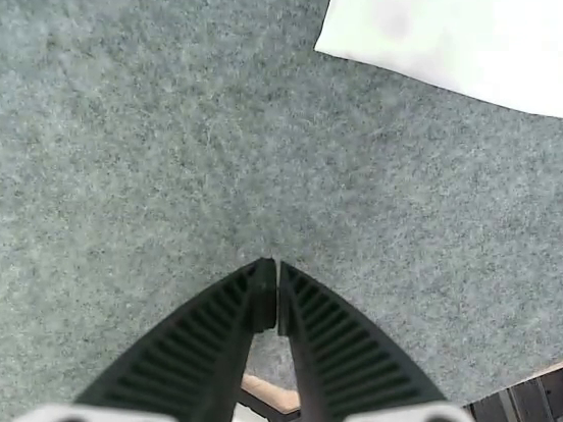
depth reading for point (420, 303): 0.260 metres.
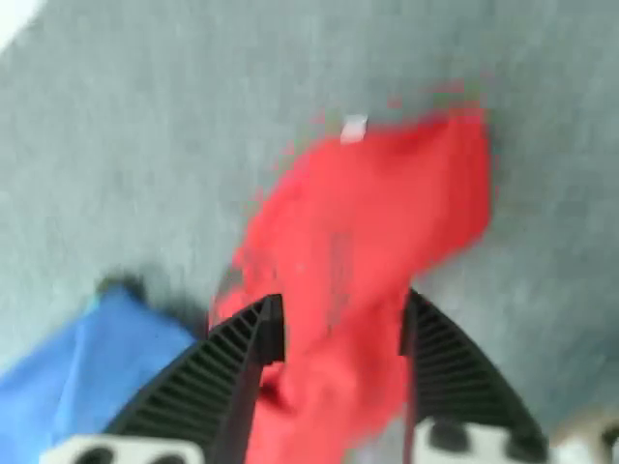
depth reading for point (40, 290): 0.376 metres.
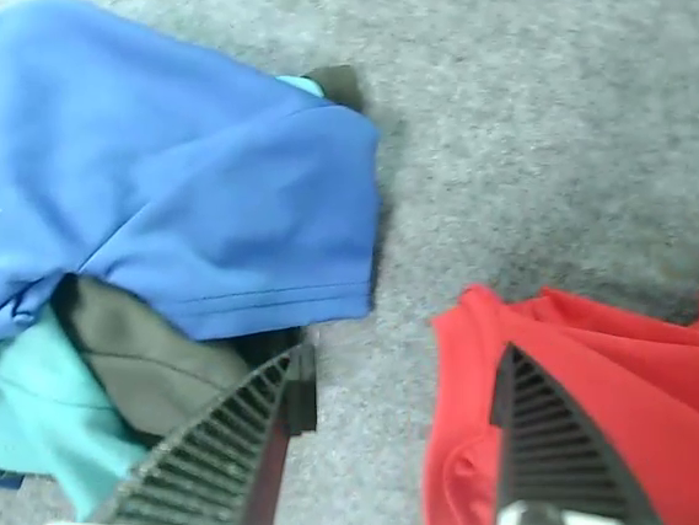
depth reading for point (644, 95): 0.253 metres.
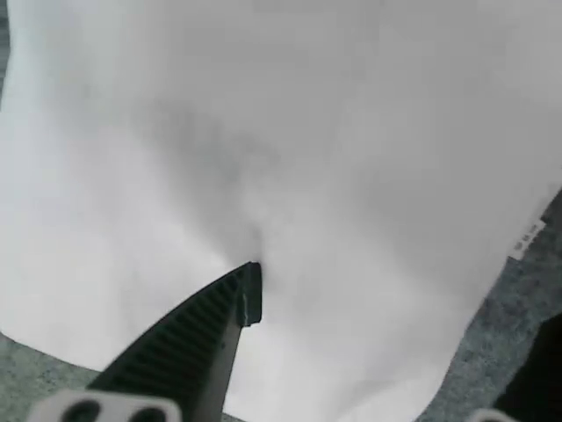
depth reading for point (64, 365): 0.165 metres.
